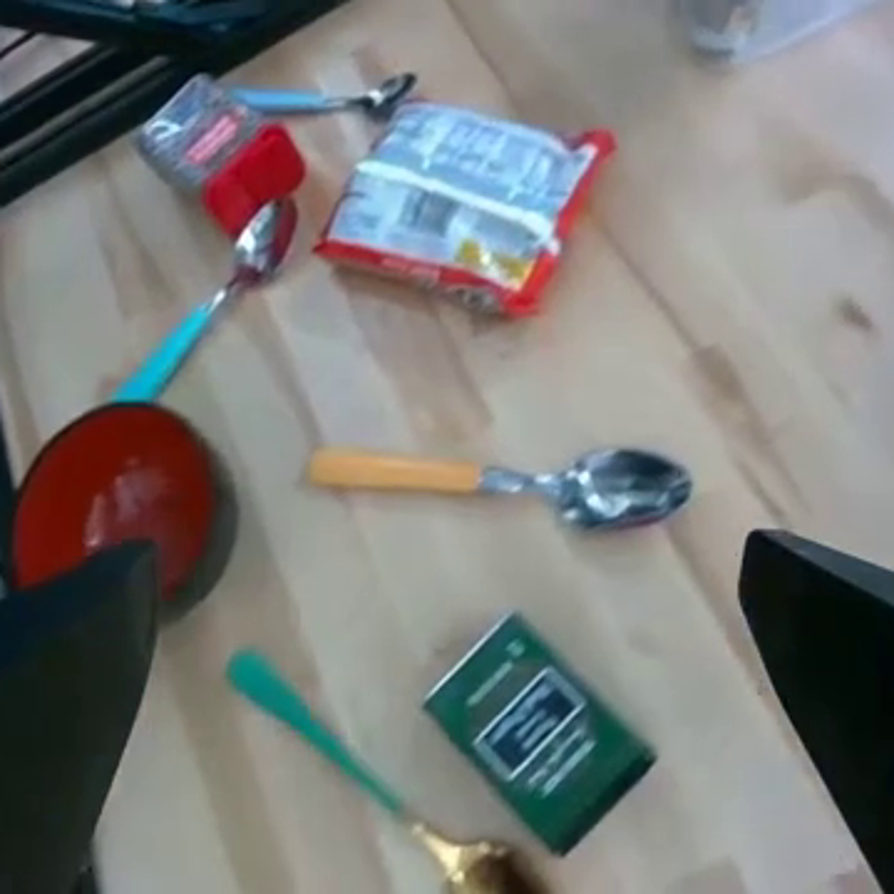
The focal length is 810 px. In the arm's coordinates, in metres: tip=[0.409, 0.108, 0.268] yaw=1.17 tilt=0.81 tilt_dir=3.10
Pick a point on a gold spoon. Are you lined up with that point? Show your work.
Gold spoon: at (468, 857)
Going straight down, the gripper lands at: (643, 708)
Offset right in the picture ~ -0.077 m
Offset up in the picture ~ -0.059 m
Picture right, in the arm's axes = (cos(yaw), sin(yaw)) = (cos(1.17), sin(1.17)) = (0.390, 0.921)
Picture up, in the arm's axes = (-sin(yaw), cos(yaw)) = (-0.921, 0.390)
Move = offset right * picture right + offset up * picture up = -0.077 * (0.390, 0.921) + (-0.059) * (-0.921, 0.390) = (0.024, -0.094) m
New position = tip + move = (0.409, 0.108) + (0.024, -0.094) = (0.433, 0.014) m
Length of the move = sqrt(0.024**2 + (-0.094)**2) = 0.097 m
Lined up (within 0.02 m)? 0.097 >= 0.02, so no
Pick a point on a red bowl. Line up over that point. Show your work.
Red bowl: at (127, 483)
Going straight down, the gripper lands at: (643, 708)
Offset right in the picture ~ -0.239 m
Offset up in the picture ~ 0.112 m
Picture right, in the arm's axes = (cos(yaw), sin(yaw)) = (cos(1.17), sin(1.17)) = (0.390, 0.921)
Picture up, in the arm's axes = (-sin(yaw), cos(yaw)) = (-0.921, 0.390)
Move = offset right * picture right + offset up * picture up = -0.239 * (0.390, 0.921) + 0.112 * (-0.921, 0.390) = (-0.196, -0.176) m
New position = tip + move = (0.409, 0.108) + (-0.196, -0.176) = (0.213, -0.068) m
Length of the move = sqrt((-0.196)**2 + (-0.176)**2) = 0.263 m
Already lined up (within 0.02 m)? 0.263 >= 0.02, so no
